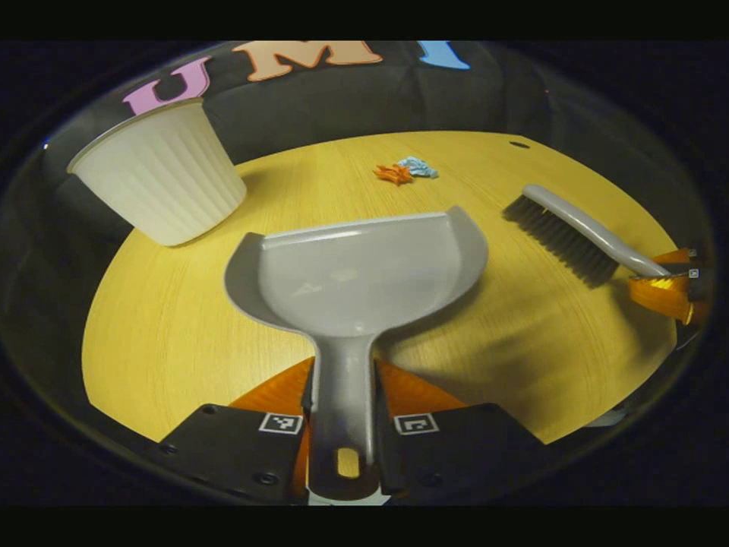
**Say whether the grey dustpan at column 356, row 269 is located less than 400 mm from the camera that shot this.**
Yes.

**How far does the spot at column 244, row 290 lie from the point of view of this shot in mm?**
179

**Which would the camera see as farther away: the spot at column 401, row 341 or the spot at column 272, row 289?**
spot at column 272, row 289

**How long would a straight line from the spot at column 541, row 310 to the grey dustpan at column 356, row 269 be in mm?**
166

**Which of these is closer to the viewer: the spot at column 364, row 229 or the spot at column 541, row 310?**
spot at column 541, row 310

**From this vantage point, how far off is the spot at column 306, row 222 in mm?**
274

